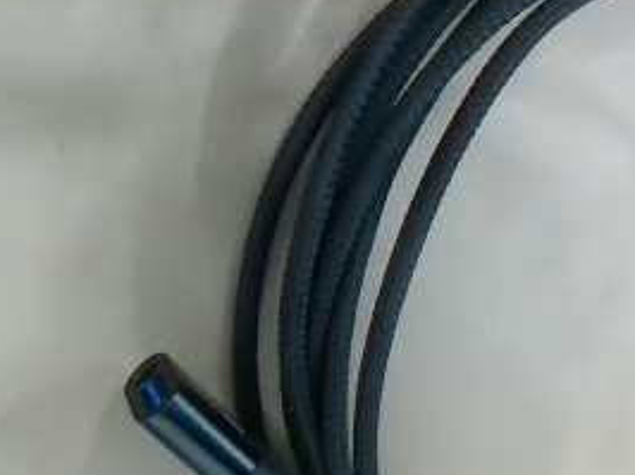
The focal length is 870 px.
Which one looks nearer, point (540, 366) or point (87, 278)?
point (87, 278)

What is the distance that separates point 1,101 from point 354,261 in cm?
6.4

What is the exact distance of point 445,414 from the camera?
170mm

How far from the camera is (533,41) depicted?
0.499ft

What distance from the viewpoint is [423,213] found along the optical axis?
0.500ft

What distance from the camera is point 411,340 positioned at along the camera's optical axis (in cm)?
16.4

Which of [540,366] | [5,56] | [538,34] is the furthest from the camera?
[540,366]

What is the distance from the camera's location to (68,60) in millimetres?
134

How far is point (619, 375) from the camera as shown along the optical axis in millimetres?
181

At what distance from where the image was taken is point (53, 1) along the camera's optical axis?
131mm

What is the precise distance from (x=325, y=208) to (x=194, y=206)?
22 mm

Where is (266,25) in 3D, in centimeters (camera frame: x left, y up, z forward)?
(0.8, 3.5, 14.2)

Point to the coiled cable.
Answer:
(586, 254)

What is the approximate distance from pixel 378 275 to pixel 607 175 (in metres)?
0.052

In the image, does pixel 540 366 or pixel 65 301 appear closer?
pixel 65 301

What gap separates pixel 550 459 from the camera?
0.181 m

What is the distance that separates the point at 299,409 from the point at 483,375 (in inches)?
1.66

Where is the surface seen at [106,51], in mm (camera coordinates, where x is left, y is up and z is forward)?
(33, 30, 135)
